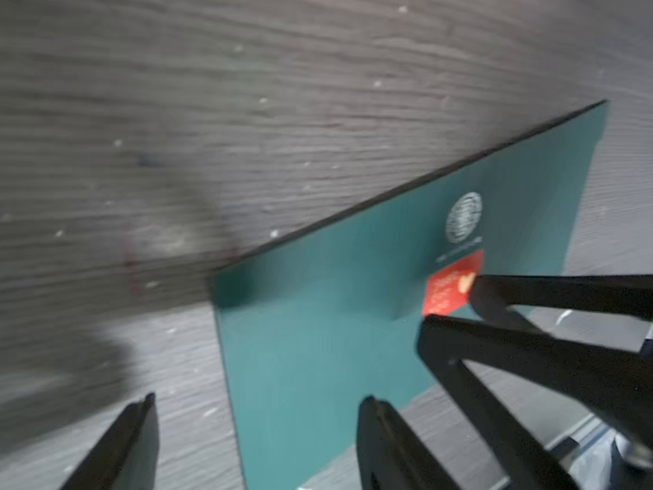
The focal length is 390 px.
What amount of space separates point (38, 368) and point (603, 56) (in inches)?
9.62

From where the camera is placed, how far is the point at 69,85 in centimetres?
6.2

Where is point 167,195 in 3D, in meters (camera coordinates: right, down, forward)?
(-0.036, -0.010, 0.083)

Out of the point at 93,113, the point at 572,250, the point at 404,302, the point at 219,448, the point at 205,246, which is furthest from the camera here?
the point at 572,250

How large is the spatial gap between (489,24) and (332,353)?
4.58 inches

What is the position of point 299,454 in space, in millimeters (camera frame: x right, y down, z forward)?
(-12, 75, 160)

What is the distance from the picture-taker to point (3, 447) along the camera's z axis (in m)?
0.080

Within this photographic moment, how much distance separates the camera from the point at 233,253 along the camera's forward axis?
0.335ft

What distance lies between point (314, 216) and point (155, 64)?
60 mm

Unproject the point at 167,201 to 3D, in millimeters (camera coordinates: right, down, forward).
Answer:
(-36, -9, 84)

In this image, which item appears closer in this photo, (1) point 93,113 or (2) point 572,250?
(1) point 93,113

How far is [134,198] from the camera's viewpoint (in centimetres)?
7.8

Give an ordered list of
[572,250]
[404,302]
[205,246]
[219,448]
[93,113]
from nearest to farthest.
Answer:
[93,113], [205,246], [219,448], [404,302], [572,250]

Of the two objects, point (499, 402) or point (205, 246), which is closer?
point (205, 246)

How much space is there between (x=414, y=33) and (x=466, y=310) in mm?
129

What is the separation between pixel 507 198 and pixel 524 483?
0.334 ft

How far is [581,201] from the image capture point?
0.812ft

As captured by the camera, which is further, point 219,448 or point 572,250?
point 572,250

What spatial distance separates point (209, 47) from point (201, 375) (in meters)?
0.083

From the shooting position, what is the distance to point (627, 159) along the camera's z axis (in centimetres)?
26.8

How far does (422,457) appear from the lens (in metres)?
0.082

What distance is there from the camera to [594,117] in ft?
0.699

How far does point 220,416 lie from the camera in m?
0.123
